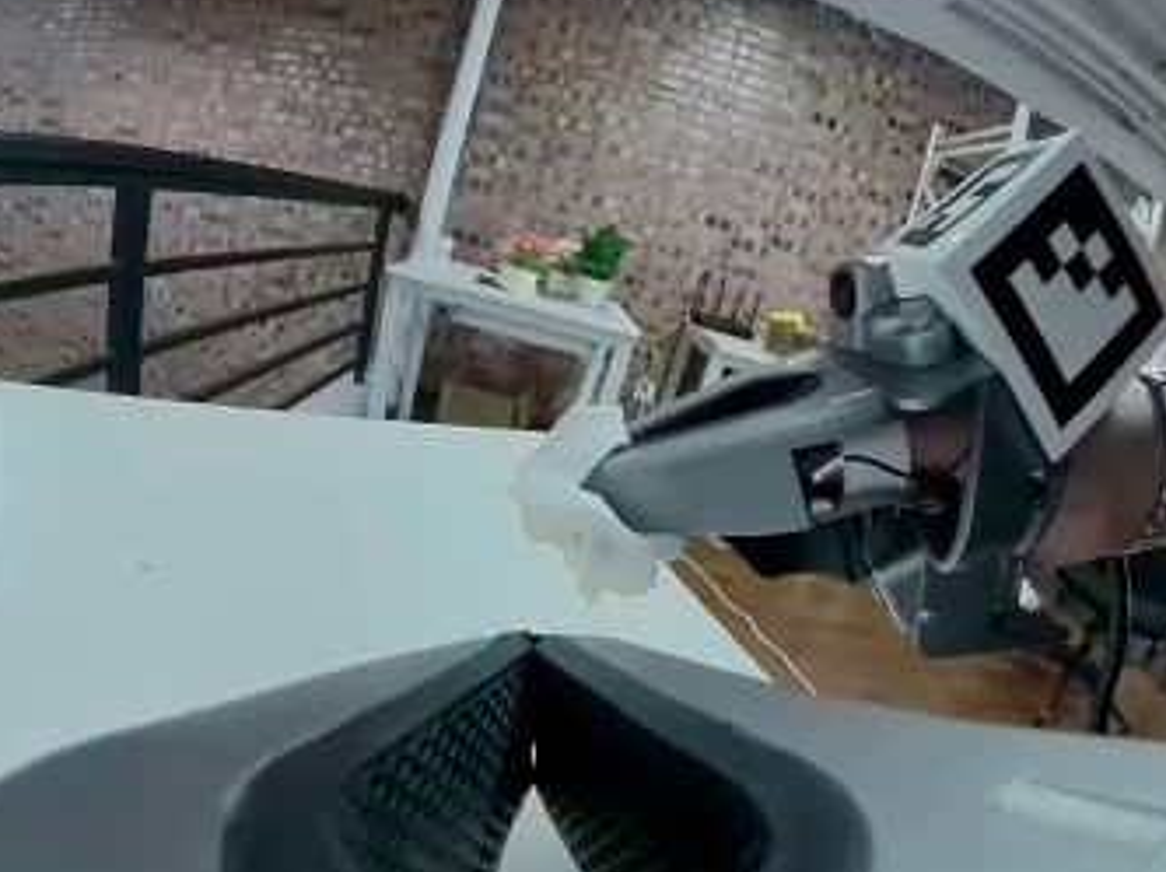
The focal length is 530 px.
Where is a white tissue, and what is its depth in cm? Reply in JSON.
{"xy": [611, 558], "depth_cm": 17.0}
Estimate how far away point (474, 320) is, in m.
1.714
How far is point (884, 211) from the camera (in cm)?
224.6
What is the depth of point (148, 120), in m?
2.304
